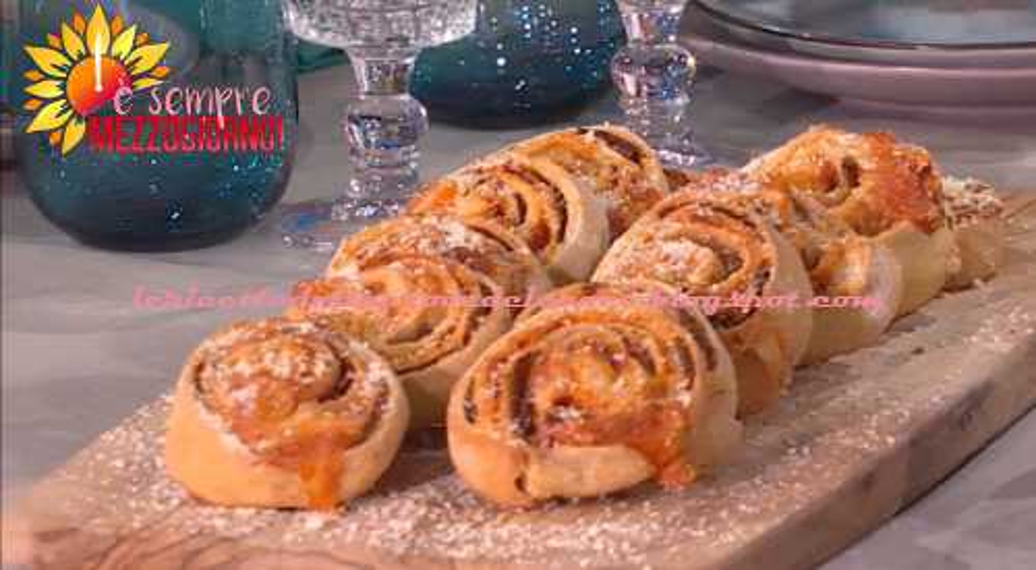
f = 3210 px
the spot at pixel (746, 332) camera distance - 96.8 centimetres.
direct distance the stuffed bread swirl at (282, 417)–the golden brown pastry at (593, 405) - 8.8 centimetres.
farthest of the spot at pixel (413, 5) and the golden brown pastry at (593, 405) - The spot at pixel (413, 5).
camera-to-stuffed bread swirl at (282, 417) distance - 91.1 centimetres.
the spot at pixel (514, 185) camera depth - 103.6 centimetres.
range to the spot at pixel (496, 202) - 103.3 centimetres.
